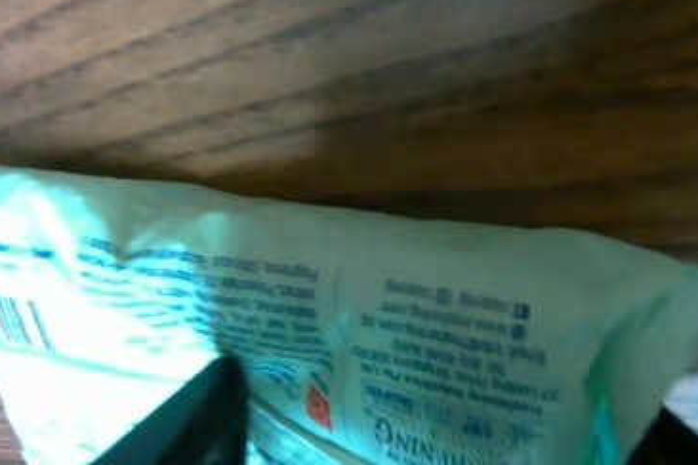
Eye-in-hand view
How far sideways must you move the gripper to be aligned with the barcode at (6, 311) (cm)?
About 7.7 cm to the left.
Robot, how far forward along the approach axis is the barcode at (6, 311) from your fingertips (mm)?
Roughly 18 mm.
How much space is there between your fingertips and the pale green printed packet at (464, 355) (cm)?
It's 2.3 cm.
